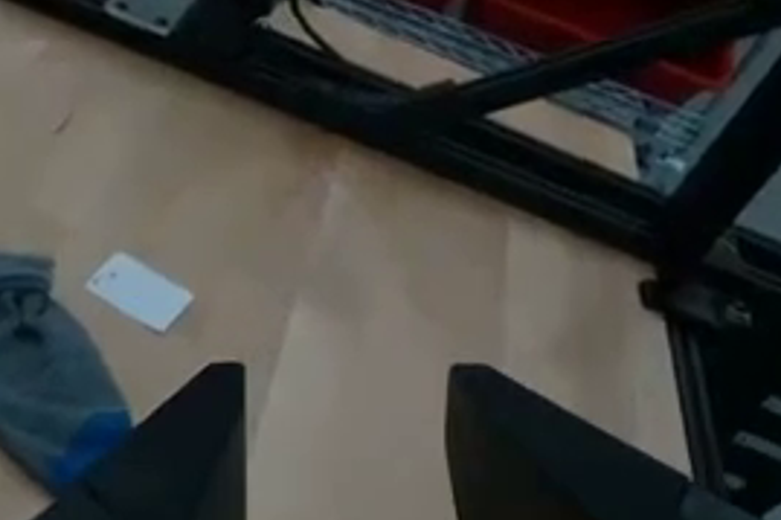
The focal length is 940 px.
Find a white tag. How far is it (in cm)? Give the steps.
Pixel: (126, 283)
Opposite edges: (100, 267), (176, 315)
Size in pixels = sqrt((176 - 100)^2 + (315 - 267)^2) = 90 px
Actual size ≈ 4.9 cm
Distance from the camera = focal length * actual size / size in pixels = 940 * 4.9 / 90 = 51.2 cm
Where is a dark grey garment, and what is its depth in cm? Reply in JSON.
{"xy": [30, 373], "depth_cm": 42.3}
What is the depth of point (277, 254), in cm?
55.8
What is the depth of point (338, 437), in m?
0.471
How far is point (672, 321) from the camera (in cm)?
64.1
